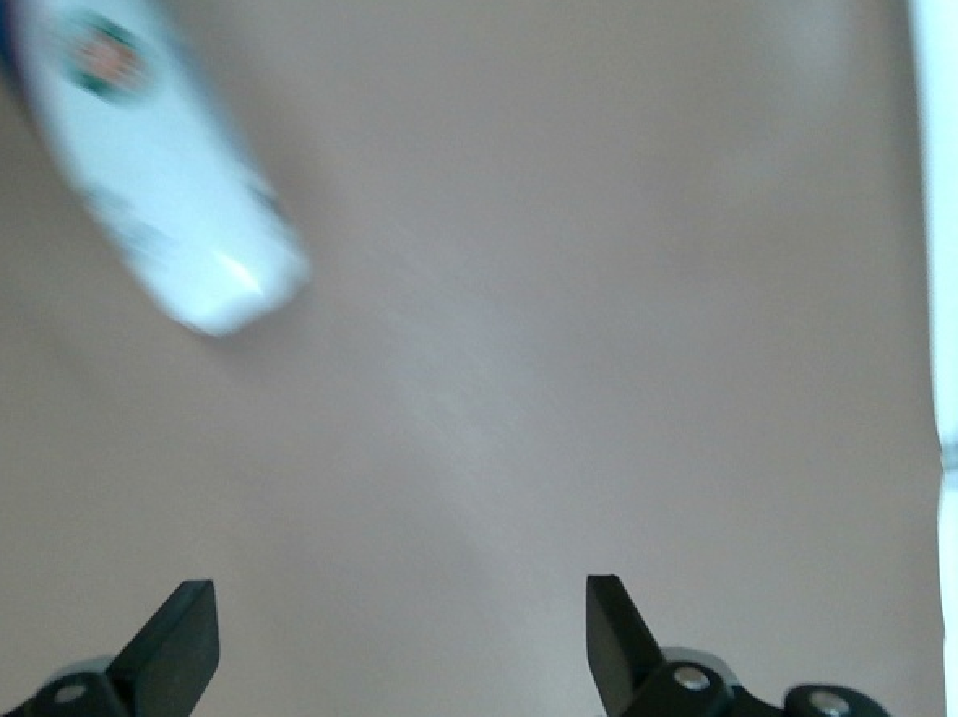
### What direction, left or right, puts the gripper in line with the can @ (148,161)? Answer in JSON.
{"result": "left"}

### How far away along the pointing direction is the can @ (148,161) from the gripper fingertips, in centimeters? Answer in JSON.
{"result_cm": 14.0}

